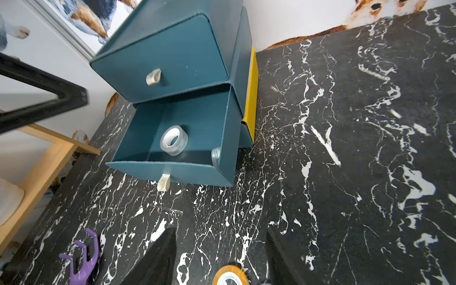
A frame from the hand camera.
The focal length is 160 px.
Report fingertip-to-orange roll at (231, 276) range.
Options: 3.5 inches | 14.3 inches | 7.1 inches
7.1 inches
